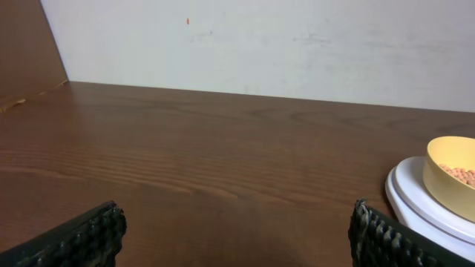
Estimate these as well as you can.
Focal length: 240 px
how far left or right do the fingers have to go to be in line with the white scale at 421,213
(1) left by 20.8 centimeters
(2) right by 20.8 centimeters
2
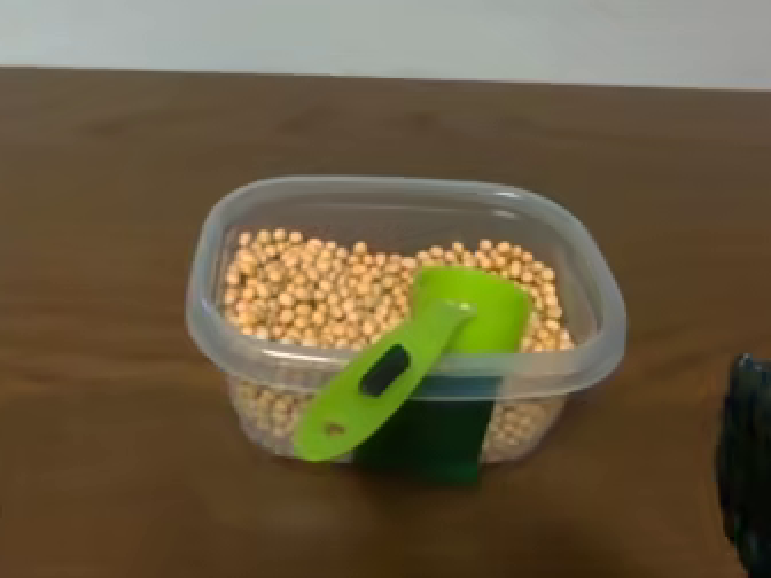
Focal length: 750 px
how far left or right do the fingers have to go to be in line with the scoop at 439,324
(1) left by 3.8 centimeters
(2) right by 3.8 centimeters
2
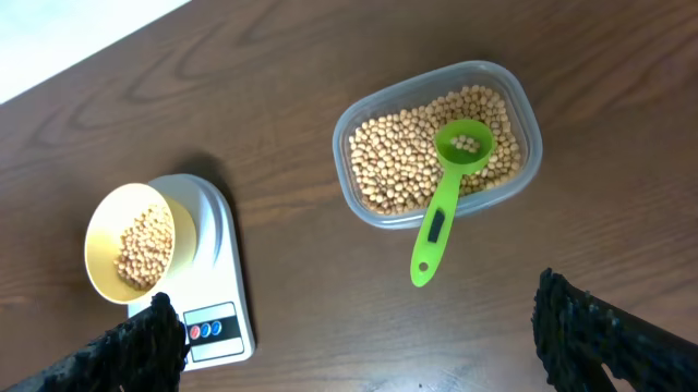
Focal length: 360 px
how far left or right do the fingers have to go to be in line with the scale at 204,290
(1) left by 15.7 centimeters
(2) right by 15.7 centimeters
1
